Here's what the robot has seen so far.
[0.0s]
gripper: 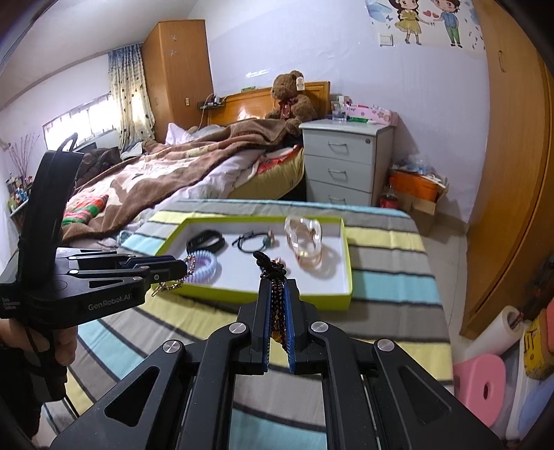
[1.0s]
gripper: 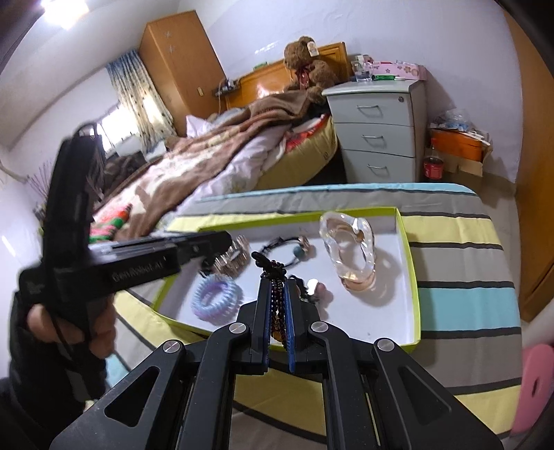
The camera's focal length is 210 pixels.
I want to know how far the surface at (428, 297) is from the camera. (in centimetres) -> The camera is 15.4 centimeters from the surface at (428, 297).
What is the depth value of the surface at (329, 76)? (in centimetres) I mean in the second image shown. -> Depth: 87.0 centimeters.
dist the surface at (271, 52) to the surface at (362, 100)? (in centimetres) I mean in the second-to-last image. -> approx 88.8 centimeters
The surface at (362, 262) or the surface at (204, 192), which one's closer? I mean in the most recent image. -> The surface at (362, 262) is closest.
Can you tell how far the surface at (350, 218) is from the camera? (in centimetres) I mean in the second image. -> Roughly 21.2 centimeters.
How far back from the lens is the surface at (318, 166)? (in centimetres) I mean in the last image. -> 93.6 centimeters.
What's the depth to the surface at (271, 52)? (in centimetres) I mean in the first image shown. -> The camera is 128.6 centimeters from the surface at (271, 52).
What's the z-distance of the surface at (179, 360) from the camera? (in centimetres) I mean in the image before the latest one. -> The depth is 5.5 centimeters.
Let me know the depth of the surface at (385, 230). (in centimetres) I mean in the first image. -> Approximately 33.6 centimeters.
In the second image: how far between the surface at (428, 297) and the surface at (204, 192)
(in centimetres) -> 63.7 centimeters or so.
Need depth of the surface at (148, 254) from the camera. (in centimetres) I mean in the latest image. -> Depth: 10.7 centimeters.
